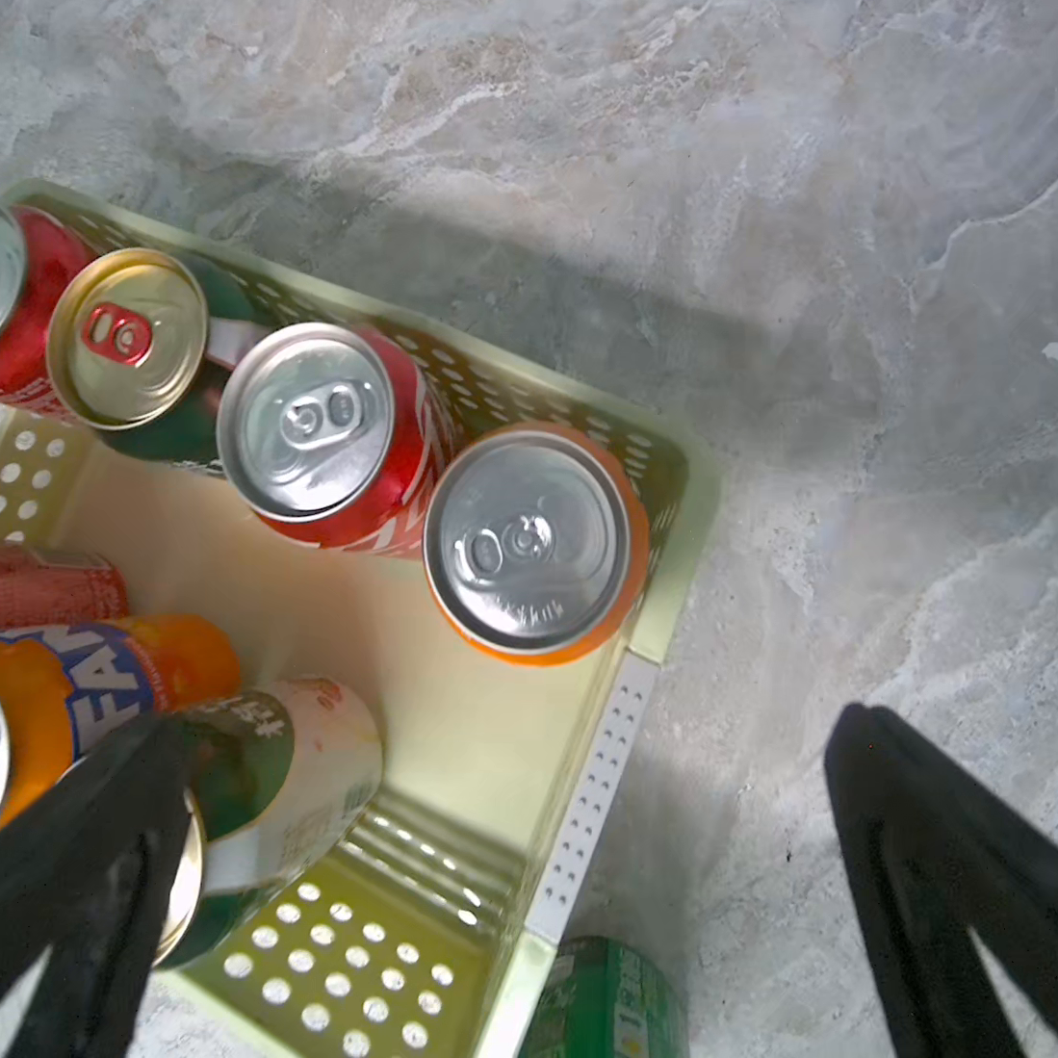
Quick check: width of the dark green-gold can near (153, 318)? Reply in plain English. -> Best guess: 6 cm.
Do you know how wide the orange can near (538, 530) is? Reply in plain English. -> Probably around 6 cm.
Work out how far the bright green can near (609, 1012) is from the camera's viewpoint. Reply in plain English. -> About 23 cm from the camera.
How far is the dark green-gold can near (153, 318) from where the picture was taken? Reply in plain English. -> Its depth is about 20 cm.
